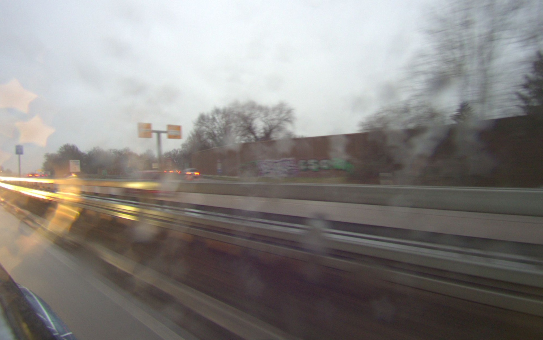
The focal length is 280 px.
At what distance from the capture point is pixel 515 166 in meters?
17.1

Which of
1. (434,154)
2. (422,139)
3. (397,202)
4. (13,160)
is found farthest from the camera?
(422,139)

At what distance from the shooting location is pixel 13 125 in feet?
64.4

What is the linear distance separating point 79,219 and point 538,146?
23150mm

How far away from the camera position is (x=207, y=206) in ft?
36.1

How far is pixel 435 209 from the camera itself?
241 cm

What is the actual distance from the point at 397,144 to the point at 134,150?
99.9ft

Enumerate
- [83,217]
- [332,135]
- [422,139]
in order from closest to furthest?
[83,217] → [422,139] → [332,135]

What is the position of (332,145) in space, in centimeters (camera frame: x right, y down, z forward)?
(746, -259, 3228)

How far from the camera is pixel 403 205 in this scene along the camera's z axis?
2.56 m

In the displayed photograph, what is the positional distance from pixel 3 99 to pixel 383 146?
29.2 meters

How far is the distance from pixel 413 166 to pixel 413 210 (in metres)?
23.8

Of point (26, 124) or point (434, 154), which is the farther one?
point (434, 154)

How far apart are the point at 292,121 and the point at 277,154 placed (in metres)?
12.0

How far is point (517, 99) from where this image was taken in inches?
656

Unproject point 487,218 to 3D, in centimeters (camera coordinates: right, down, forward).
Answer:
(172, 37, 220)

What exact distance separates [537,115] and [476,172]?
4.31 m

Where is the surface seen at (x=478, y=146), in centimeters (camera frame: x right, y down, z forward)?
(1522, -161, 2032)

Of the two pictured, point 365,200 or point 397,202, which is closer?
point 397,202

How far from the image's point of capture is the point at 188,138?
39985 millimetres

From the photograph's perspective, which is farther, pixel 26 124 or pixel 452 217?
pixel 26 124

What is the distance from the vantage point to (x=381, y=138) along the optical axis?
28902 mm

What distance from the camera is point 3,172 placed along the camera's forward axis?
1936cm
